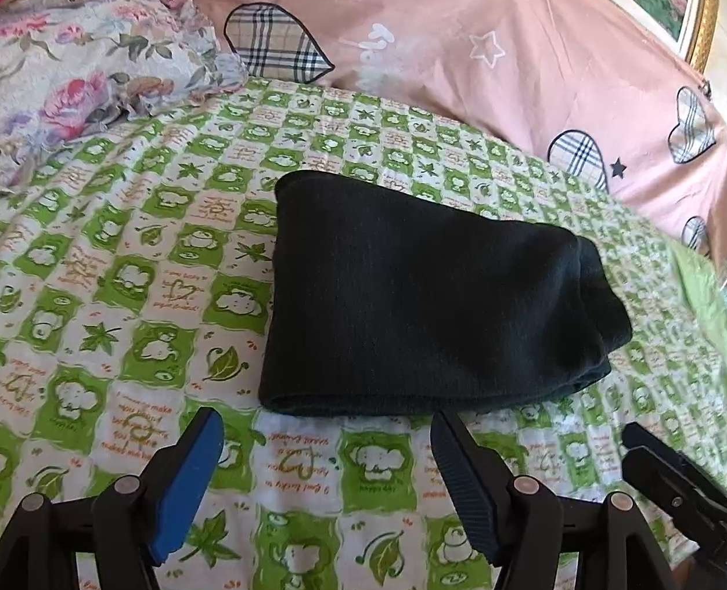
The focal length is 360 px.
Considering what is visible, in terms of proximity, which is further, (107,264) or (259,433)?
(107,264)

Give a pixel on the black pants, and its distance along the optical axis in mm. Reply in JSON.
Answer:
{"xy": [421, 307], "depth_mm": 178}

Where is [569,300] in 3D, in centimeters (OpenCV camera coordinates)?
(14.0, 0.1, 21.5)

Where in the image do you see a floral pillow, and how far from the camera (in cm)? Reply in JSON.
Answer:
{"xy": [73, 75], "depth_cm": 23.1}

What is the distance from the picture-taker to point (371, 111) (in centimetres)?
44.4

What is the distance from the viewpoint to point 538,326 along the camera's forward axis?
197 mm

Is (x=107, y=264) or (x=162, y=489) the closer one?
(x=162, y=489)

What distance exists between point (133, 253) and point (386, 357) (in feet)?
0.60

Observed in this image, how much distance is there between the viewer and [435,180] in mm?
401

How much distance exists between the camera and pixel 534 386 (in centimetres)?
18.3

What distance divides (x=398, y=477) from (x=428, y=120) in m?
0.47

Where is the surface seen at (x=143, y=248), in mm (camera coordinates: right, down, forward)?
(-152, -36, 215)

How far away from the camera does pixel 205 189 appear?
27.8cm

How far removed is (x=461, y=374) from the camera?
0.17 metres

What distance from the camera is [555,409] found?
0.759 ft

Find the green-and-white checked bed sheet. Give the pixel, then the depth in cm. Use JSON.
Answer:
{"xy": [44, 336], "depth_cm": 14.3}

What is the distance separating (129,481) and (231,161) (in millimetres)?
313

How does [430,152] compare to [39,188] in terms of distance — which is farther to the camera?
[430,152]

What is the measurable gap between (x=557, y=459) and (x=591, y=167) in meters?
0.58

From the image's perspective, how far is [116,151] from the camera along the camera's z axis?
26.9 cm
